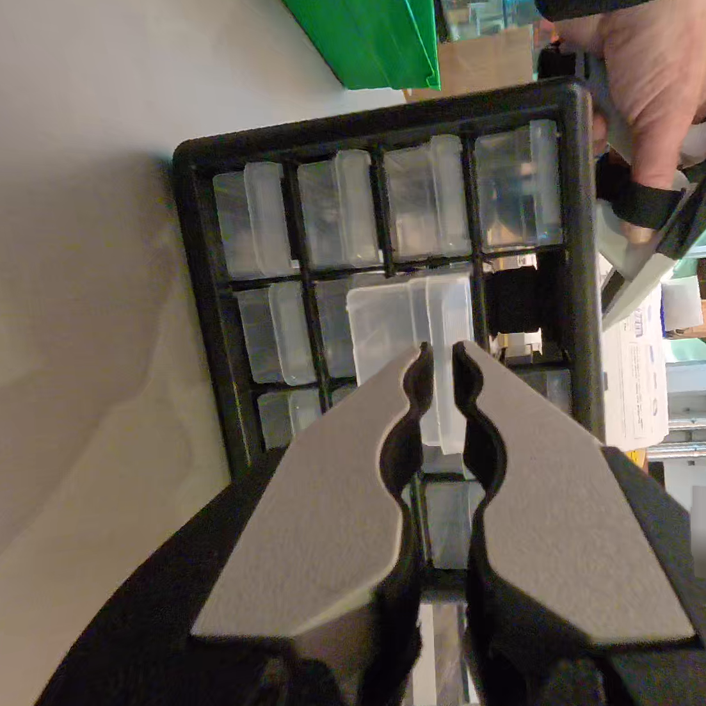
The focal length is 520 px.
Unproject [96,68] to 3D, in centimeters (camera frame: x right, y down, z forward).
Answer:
(-10.8, -12.4, 26.6)

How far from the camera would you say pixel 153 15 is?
308 millimetres

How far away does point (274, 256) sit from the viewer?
28.5 centimetres

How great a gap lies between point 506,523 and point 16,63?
24.9 cm

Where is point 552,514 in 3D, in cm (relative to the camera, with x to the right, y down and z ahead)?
(3.1, 2.5, 7.4)

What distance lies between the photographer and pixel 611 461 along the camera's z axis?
0.083m

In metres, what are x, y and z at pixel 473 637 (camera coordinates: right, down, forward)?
(0.066, 0.154, 0.258)

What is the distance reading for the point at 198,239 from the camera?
0.967ft

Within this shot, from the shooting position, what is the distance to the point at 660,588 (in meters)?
0.061

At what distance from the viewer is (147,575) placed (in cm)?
7.4

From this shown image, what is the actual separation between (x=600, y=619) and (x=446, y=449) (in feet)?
0.329

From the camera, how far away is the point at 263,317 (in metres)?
0.305

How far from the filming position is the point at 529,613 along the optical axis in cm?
6.2

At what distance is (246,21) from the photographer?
403 mm

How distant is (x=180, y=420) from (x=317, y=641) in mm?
237

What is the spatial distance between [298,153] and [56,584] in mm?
214
